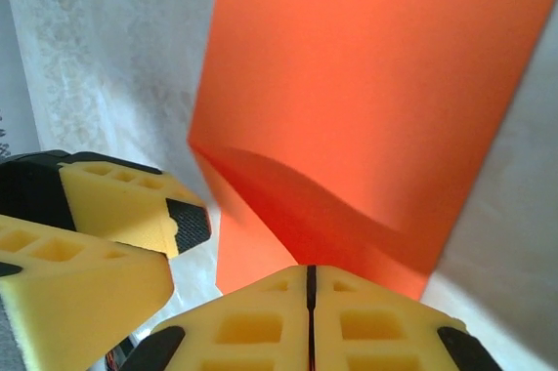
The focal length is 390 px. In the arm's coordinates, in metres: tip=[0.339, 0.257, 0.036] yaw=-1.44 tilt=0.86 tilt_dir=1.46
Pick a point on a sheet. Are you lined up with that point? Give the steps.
Sheet: at (389, 68)
Going straight down, the gripper lands at: (377, 249)
Gap right in the image ≈ 0.002 m
Gap up in the image ≈ 0.050 m
Image right, in the arm's axes = (cos(yaw), sin(yaw)) = (cos(-1.44), sin(-1.44)) = (0.130, -0.991)
Image up, in the arm's axes = (-sin(yaw), cos(yaw)) = (0.991, 0.130)
Move = gap right × image right + gap up × image up = 0.002 × (0.130, -0.991) + 0.050 × (0.991, 0.130) = (0.050, 0.005) m
New position = tip + move = (0.339, 0.257) + (0.050, 0.005) = (0.389, 0.262) m
Distance to move = √(0.050² + 0.005²) = 0.050 m
Lined up (within 0.02 m)? 0.050 ≥ 0.02, so no
